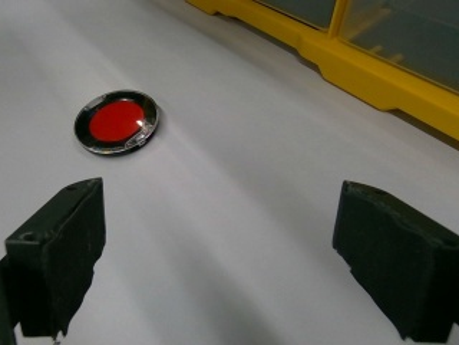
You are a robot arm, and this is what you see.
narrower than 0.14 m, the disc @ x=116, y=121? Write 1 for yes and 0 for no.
1

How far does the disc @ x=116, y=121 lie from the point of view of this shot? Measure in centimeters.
22.9 cm

